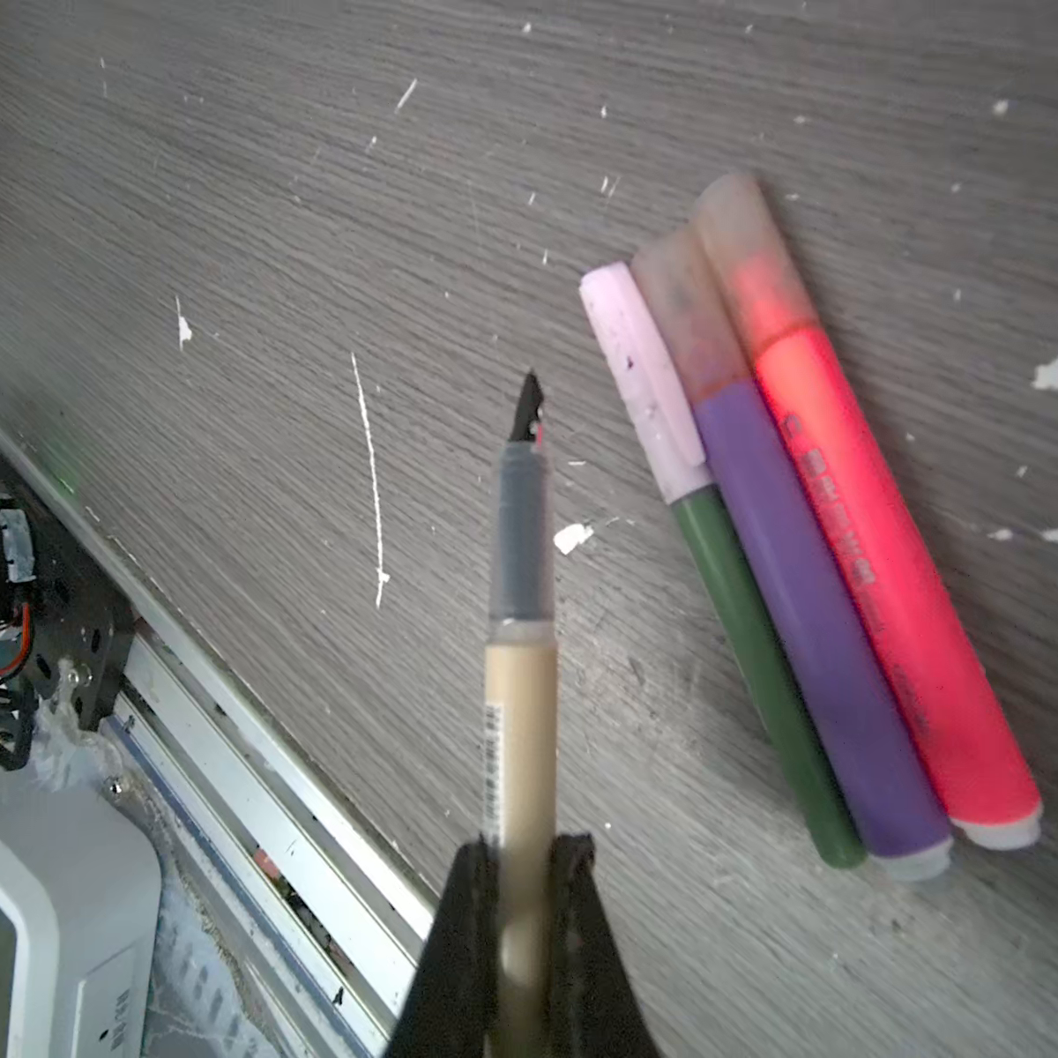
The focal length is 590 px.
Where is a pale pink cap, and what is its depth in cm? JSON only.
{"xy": [617, 310], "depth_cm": 13.9}
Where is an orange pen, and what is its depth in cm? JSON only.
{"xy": [964, 740], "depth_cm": 10.9}
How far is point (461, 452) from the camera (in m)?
0.178
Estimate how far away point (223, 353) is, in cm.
23.2
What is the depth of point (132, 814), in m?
0.258
